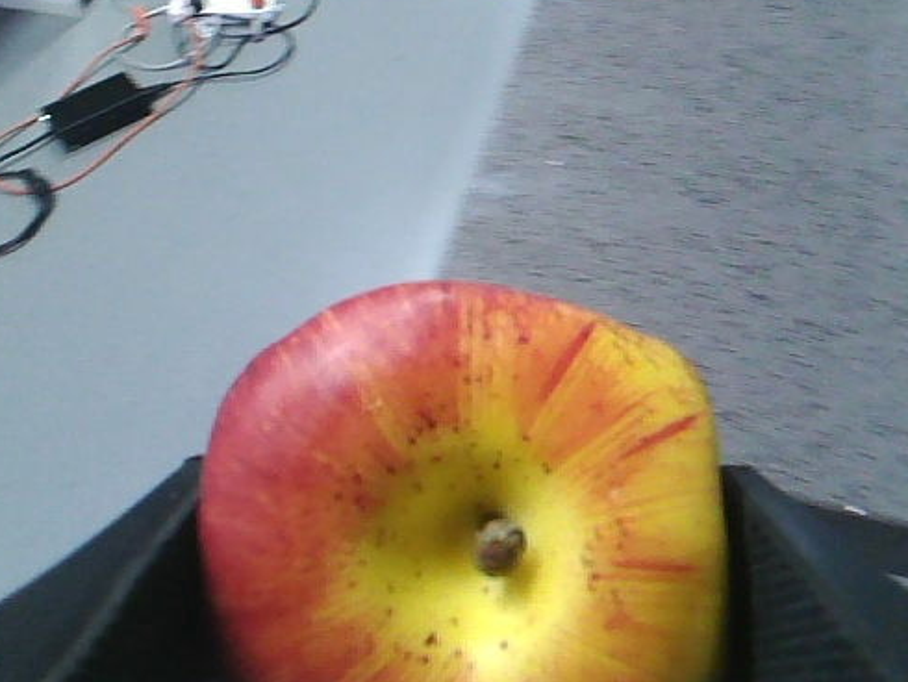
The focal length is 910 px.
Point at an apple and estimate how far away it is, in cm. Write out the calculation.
Pixel: (464, 521)
Edge pixels: (201, 527), (723, 527)
Size in pixels = 723 - 201 = 522 px
Actual size ≈ 5.6 cm
Distance = focal length · actual size / size in pixels = 910 · 5.6 / 522 = 9.8 cm
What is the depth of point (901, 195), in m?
0.41
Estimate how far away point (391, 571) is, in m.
0.10
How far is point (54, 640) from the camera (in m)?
0.08
